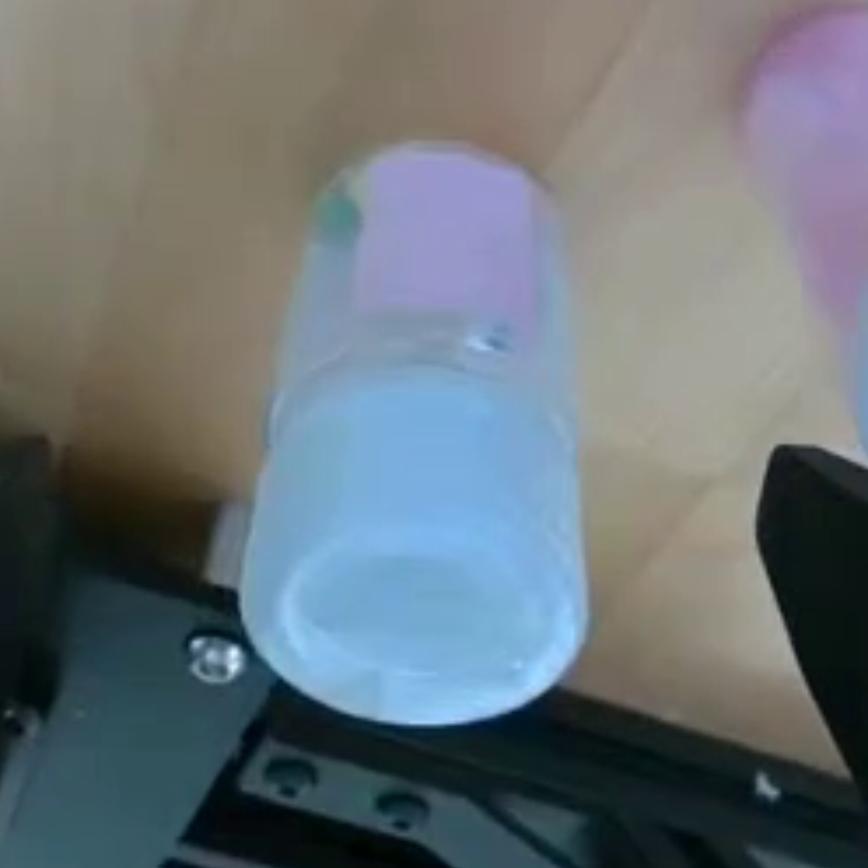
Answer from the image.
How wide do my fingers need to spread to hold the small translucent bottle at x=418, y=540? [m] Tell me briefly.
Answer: About 0.028 m.
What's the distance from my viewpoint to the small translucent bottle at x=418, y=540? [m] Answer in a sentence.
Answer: It's 0.096 m away.
